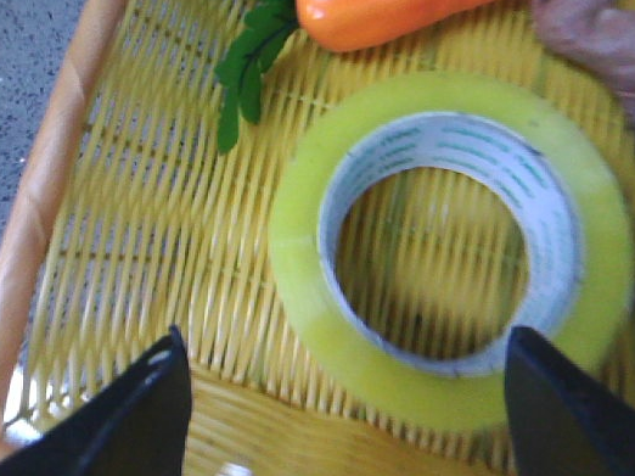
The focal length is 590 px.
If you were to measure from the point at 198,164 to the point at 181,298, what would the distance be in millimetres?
53

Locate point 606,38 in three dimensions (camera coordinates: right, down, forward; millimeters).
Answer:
(108, -75, 218)

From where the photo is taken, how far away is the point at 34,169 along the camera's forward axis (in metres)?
0.199

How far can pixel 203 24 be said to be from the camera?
242 mm

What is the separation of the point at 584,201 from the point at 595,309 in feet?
0.109

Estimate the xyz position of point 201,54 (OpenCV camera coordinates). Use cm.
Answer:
(-4.7, -7.5, 24.2)

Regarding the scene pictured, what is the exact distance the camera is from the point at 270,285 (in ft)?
0.762

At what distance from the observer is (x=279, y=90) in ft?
0.819

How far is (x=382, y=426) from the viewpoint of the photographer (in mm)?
217

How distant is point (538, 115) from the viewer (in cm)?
18.7

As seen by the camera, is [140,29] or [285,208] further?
[140,29]

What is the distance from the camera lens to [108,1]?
0.681 ft

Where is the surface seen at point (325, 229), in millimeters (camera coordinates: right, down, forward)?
(3, -3, 188)

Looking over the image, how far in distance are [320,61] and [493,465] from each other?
0.171 metres

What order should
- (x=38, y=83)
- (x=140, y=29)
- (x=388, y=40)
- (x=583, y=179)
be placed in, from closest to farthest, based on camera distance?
(x=583, y=179), (x=140, y=29), (x=388, y=40), (x=38, y=83)

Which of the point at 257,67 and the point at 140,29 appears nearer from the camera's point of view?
the point at 140,29

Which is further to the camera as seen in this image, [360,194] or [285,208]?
[360,194]

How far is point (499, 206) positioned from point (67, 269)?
158 mm

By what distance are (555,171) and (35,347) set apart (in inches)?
6.85

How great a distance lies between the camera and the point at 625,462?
0.070 m

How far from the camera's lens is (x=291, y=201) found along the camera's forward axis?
187 mm

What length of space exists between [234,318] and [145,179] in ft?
0.203

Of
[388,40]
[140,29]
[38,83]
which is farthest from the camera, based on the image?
[38,83]
